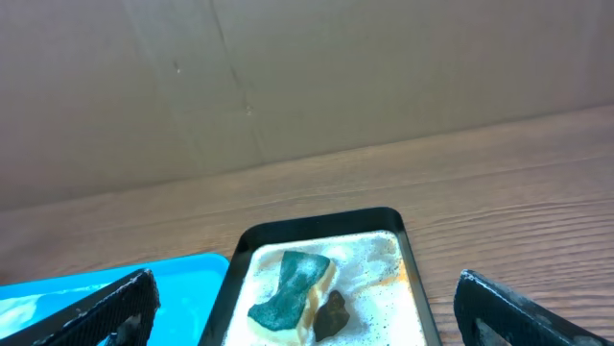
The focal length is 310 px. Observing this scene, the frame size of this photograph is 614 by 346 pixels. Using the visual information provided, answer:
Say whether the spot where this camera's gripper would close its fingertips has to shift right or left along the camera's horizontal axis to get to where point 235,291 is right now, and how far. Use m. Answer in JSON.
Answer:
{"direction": "left", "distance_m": 0.071}

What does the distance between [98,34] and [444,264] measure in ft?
2.160

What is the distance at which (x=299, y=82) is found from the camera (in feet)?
1.854

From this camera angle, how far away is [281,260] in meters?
0.336

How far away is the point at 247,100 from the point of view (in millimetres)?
591

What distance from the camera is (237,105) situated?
1.956ft

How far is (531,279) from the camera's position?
0.904 ft

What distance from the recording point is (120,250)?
0.488 m

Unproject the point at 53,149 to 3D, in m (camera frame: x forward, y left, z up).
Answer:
(0.687, 0.560, 0.050)

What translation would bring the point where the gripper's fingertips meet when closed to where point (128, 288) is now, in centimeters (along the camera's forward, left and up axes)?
(-1.4, 4.6, 0.4)

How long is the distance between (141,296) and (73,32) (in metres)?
0.661

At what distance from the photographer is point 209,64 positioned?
0.562 metres

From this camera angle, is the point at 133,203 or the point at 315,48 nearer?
the point at 315,48

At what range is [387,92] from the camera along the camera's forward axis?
1.842 feet

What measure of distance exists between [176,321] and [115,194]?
1.616 feet

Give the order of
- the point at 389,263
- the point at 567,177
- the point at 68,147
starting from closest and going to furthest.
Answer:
the point at 389,263, the point at 567,177, the point at 68,147

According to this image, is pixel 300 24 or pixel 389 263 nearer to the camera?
pixel 389 263

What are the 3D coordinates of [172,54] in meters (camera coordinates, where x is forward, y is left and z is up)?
(0.559, 0.238, 0.212)

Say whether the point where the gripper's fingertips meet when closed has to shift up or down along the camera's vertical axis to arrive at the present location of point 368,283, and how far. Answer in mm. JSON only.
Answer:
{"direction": "down", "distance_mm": 73}

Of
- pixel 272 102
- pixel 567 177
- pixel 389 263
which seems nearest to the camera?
pixel 389 263

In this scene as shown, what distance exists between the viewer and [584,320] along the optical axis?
0.771ft

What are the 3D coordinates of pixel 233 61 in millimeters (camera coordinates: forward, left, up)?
(556, 126, 198)

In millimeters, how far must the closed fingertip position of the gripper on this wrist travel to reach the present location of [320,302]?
211

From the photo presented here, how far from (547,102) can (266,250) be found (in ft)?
1.814

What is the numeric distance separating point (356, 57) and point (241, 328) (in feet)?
1.474

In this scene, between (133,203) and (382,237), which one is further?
(133,203)

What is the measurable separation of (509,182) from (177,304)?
0.439 meters
